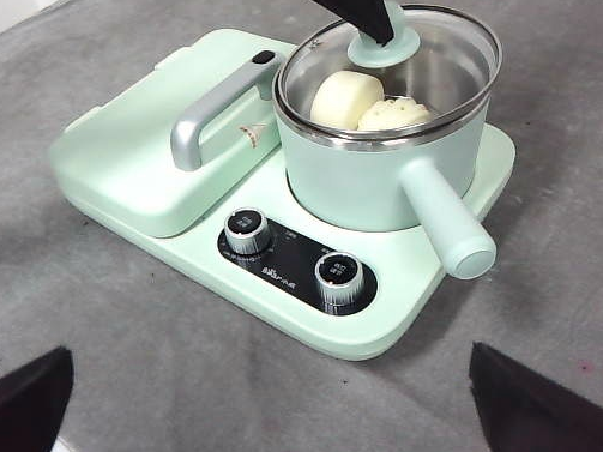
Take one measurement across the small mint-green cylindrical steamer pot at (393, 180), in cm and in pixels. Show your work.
True size ≈ 14.0 cm
Edges: (280, 137), (478, 143)
Size in pixels = √((478 − 280)² + (143 − 137)²) = 198 px
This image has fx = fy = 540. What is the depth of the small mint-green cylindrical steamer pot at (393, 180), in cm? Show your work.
Depth = focal length × true size ÷ size in pixels = 540 × 14.0 ÷ 198 = 38.2 cm
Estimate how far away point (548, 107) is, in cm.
55.7
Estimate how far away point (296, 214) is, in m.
0.435
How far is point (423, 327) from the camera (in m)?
0.410
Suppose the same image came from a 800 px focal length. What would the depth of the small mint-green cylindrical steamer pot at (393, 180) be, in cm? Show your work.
Depth = focal length × true size ÷ size in pixels = 800 × 14.0 ÷ 198 = 56.6 cm
